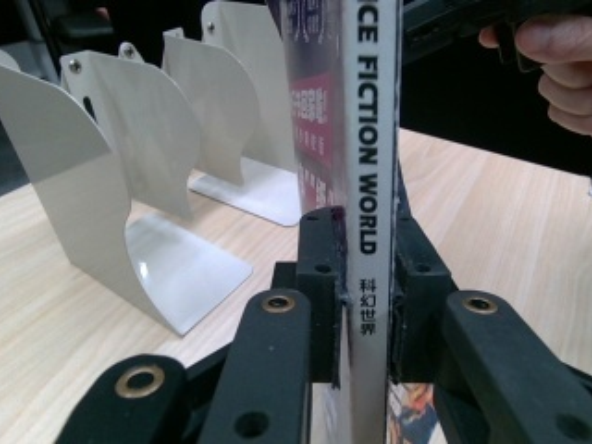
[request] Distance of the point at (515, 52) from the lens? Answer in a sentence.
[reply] That's 19.8 cm.
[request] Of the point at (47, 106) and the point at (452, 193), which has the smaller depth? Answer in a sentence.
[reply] The point at (47, 106) is the nearer one.
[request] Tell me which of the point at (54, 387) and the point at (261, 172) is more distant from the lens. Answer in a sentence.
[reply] The point at (261, 172) sits farther back.
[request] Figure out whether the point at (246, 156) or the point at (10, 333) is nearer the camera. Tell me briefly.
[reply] The point at (10, 333), it seems.
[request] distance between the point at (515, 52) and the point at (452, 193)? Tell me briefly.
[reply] Straight line: 24.3 cm.
